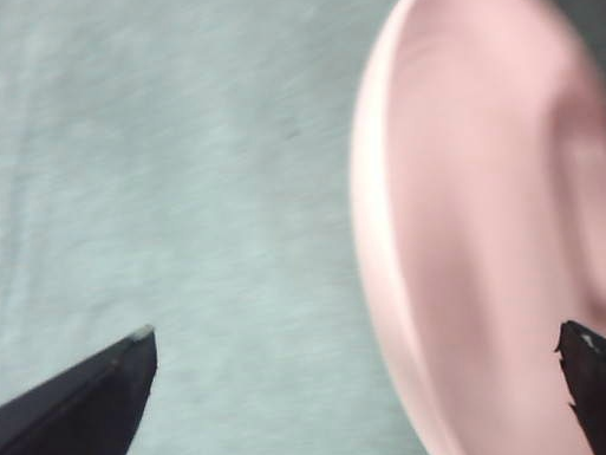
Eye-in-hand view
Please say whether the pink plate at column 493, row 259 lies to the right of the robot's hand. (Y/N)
Y
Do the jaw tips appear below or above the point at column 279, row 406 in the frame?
above
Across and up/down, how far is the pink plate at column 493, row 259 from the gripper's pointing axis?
0.054 meters to the right; 0.025 meters down
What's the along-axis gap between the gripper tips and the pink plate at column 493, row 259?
0.095 meters
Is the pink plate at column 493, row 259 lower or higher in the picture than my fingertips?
higher
